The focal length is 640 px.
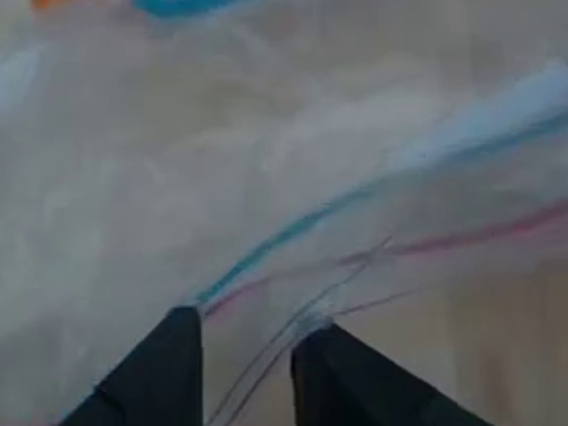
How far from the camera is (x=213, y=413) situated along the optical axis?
0.13 meters

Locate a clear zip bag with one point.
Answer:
(194,170)

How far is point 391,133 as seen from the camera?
156 millimetres

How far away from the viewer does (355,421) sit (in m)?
0.07

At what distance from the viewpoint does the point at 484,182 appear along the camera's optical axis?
0.14 metres

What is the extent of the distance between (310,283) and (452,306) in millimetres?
29

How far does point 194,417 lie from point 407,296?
6.1 cm

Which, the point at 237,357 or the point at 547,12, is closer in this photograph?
the point at 237,357

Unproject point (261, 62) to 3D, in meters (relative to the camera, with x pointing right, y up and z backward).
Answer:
(-0.007, 0.041, -0.179)

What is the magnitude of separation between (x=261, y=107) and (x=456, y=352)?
0.259ft

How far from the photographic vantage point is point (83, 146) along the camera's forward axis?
18.3 cm

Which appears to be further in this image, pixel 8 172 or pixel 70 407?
pixel 8 172

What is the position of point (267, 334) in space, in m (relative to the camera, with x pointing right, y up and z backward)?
(-0.004, -0.026, -0.139)

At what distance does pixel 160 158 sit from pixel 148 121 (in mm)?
15

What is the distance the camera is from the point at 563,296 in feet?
0.42

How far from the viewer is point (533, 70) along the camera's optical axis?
0.15 meters

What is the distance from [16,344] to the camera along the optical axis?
0.16 m

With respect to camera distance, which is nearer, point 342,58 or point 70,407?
point 70,407
